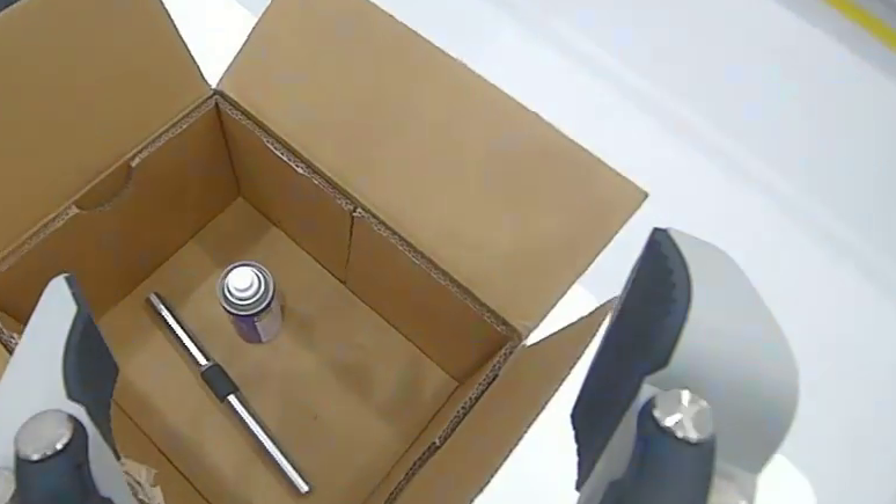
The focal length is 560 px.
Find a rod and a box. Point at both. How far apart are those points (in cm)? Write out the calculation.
Rod: at (213, 377), depth ≈ 48.0 cm
Box: at (419, 219), depth ≈ 38.8 cm
Offset in the image plane ≈ 21.5 cm
Depth offset = 48.0 − 38.8 = 9.2 cm
Straight-line distance = √(offset in the image plane² + depth offset²) = √(21.5² + 9.2²) = 23.4 cm
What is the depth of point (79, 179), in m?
0.40
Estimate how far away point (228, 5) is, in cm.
69.5
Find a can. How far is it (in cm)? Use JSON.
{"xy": [249, 296], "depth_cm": 42.3}
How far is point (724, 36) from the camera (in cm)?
162.7
